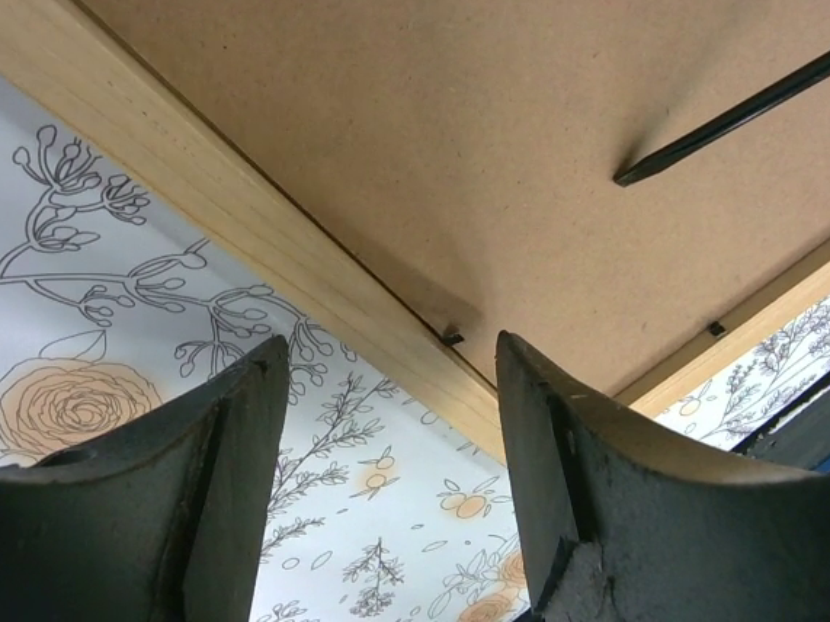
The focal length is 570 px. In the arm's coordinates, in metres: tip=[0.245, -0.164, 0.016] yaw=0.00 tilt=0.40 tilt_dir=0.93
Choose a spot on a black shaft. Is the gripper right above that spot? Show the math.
Black shaft: at (743, 116)
Spot straight below the gripper: (390, 349)
Error right in the image ≈ 0.076 m
Error up in the image ≈ 0.060 m
Image right, in the arm's axes = (cos(yaw), sin(yaw)) = (cos(0.00), sin(0.00)) = (1.000, 0.000)
Image up, in the arm's axes = (-sin(yaw), cos(yaw)) = (0.000, 1.000)
Move = error right * image right + error up * image up = 0.076 * (1.000, 0.000) + 0.060 * (0.000, 1.000) = (0.076, 0.060) m
Goal = tip + move = (0.245, -0.164) + (0.076, 0.060) = (0.321, -0.104) m
Distance to move = sqrt(0.076^2 + 0.060^2) = 0.097 m
Lined up (within 0.02 m)? 0.097 >= 0.02, so no
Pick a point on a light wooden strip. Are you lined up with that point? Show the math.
Light wooden strip: at (827, 266)
Spot straight below the gripper: (390, 349)
Error right in the image ≈ 0.139 m
Error up in the image ≈ 0.006 m
Image right, in the arm's axes = (cos(yaw), sin(yaw)) = (cos(0.00), sin(0.00)) = (1.000, 0.000)
Image up, in the arm's axes = (-sin(yaw), cos(yaw)) = (0.000, 1.000)
Move = error right * image right + error up * image up = 0.139 * (1.000, 0.000) + 0.006 * (0.000, 1.000) = (0.139, 0.006) m
Goal = tip + move = (0.245, -0.164) + (0.139, 0.006) = (0.384, -0.158) m
Distance to move = sqrt(0.139^2 + 0.006^2) = 0.139 m
Lined up (within 0.02 m)? 0.139 >= 0.02, so no
